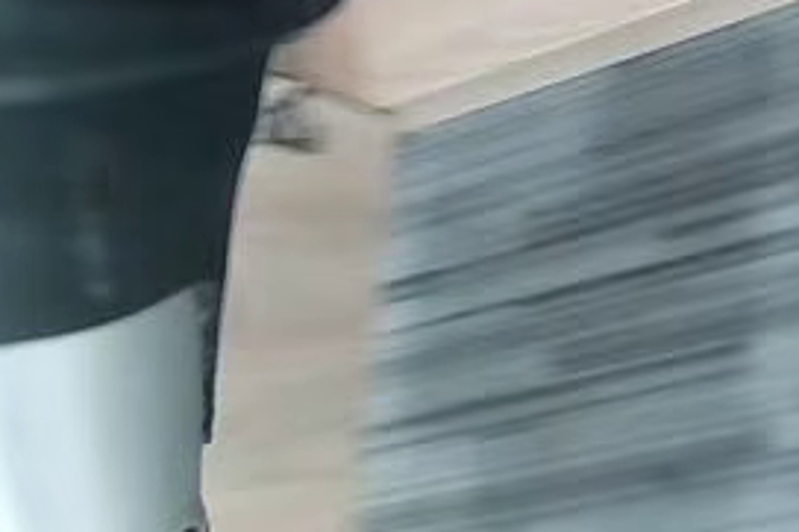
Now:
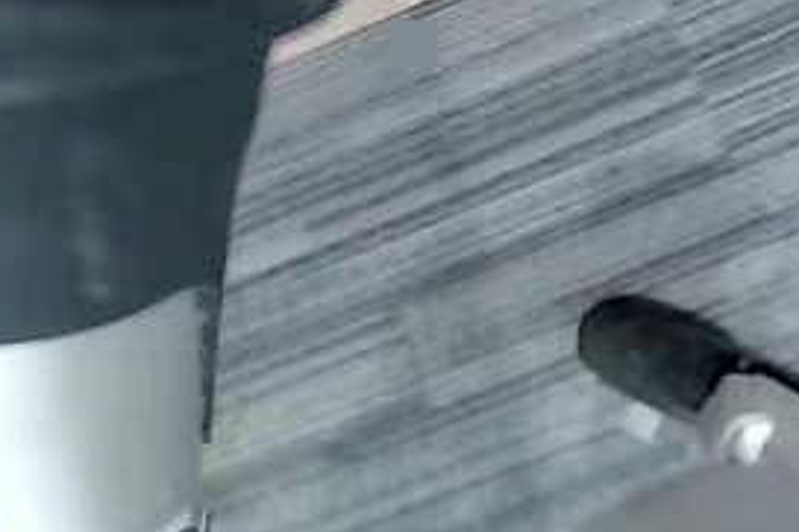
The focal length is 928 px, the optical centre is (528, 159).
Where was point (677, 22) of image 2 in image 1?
out of view
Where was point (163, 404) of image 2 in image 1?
on the gripper
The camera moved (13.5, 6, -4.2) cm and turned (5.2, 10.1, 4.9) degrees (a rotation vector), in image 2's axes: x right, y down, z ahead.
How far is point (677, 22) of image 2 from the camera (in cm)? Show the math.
Match in image 1: out of view, so can't triangulate
Depth by eye ≈ 64.7 cm
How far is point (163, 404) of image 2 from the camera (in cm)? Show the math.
Match in image 1: it moves with the camera, so can't triangulate
Depth by eye ≈ 6.9 cm
